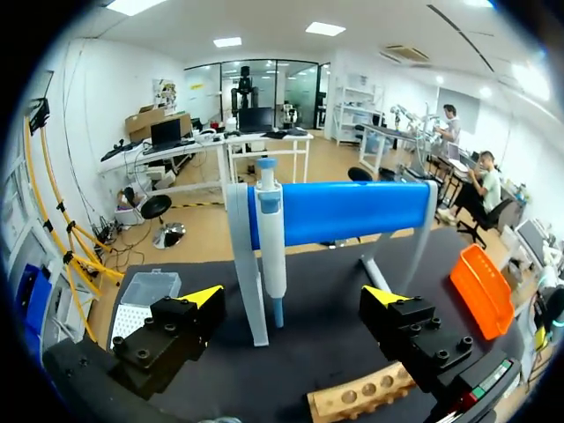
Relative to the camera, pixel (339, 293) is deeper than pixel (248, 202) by 0.20 m.
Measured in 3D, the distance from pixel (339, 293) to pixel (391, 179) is 2.40 m.
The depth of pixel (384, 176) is 2.31 m.
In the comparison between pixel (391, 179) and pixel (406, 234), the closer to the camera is pixel (406, 234).
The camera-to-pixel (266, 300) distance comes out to 0.37 m.
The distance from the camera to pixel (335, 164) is 3.05 m.
